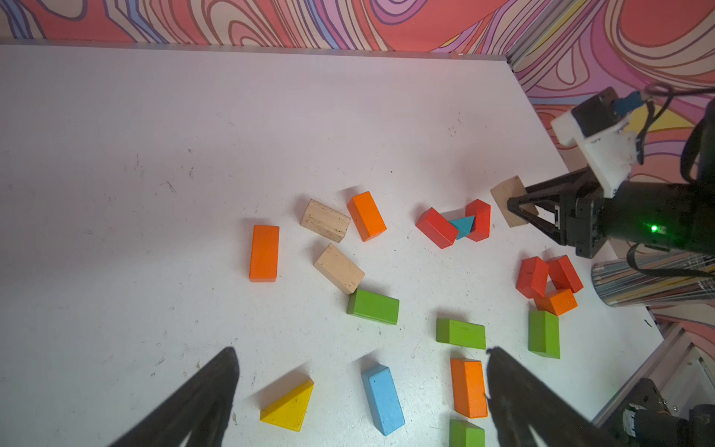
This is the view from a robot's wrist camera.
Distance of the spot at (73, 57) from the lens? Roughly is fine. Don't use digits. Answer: Thirteen inches
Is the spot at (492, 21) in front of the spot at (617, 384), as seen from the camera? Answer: Nope
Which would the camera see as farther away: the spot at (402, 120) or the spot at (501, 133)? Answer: The spot at (501, 133)
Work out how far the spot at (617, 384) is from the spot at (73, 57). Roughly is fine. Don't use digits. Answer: Thirty-seven inches
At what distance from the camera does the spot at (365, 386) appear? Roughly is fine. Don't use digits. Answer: Twelve inches
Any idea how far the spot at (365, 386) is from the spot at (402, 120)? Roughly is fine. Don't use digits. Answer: Sixteen inches
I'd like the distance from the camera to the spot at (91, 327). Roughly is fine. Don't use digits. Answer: Ten inches
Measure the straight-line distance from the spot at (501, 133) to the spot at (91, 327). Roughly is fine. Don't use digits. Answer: Twenty-eight inches
